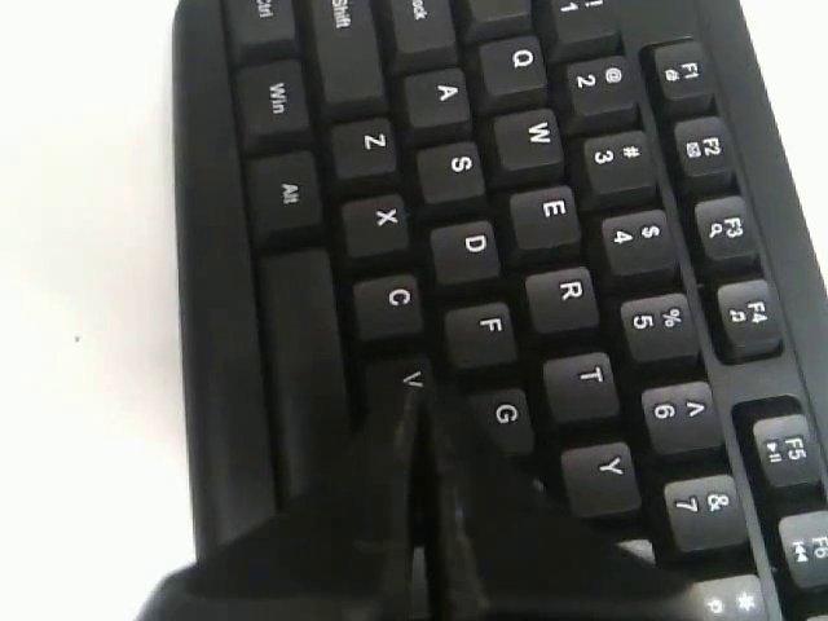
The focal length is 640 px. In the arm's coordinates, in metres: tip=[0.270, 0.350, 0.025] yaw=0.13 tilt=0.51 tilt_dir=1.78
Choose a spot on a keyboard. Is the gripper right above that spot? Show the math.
Keyboard: pixel (527, 203)
Spot straight below the gripper: (422, 452)
Offset right in the image ≈ 0.024 m
Offset up in the image ≈ 0.056 m
Image right, in the arm's axes = (cos(yaw), sin(yaw)) = (cos(0.13), sin(0.13)) = (0.992, 0.130)
Image up, in the arm's axes = (-sin(yaw), cos(yaw)) = (-0.130, 0.992)
Move = offset right · image right + offset up · image up = 0.024 · (0.992, 0.130) + 0.056 · (-0.130, 0.992) = (0.017, 0.059) m
Goal = tip + move = (0.270, 0.350) + (0.017, 0.059) = (0.287, 0.409) m
Distance to move = √(0.017² + 0.059²) = 0.061 m
Lined up (within 0.02 m)? 0.061 ≥ 0.02, so no
